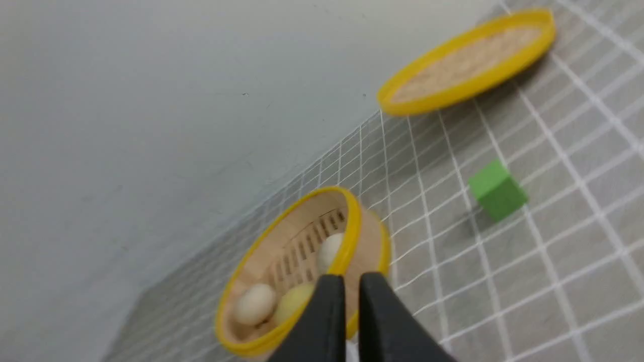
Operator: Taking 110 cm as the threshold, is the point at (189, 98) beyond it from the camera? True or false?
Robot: false
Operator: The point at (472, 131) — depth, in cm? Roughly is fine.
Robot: 54 cm
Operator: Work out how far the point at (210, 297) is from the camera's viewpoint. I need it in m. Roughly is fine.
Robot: 0.84 m
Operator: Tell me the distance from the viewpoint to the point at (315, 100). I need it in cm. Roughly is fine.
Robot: 84 cm
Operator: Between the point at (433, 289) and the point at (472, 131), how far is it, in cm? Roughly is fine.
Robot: 21 cm
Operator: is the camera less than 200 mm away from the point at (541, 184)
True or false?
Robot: false
